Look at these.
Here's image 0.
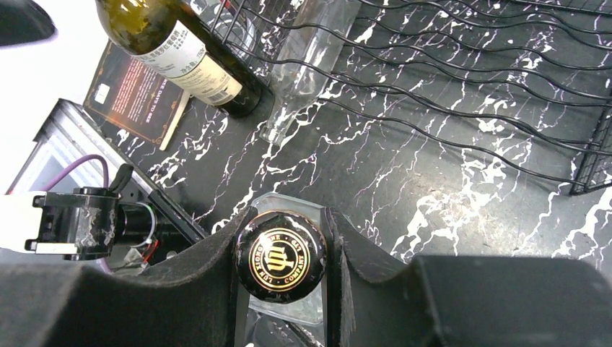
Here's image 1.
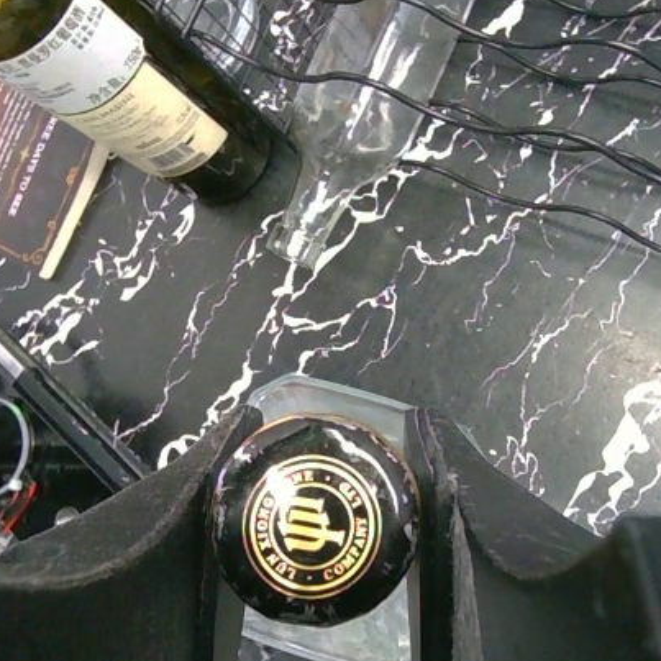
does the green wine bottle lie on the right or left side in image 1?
left
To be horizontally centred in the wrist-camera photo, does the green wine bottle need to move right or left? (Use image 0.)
right
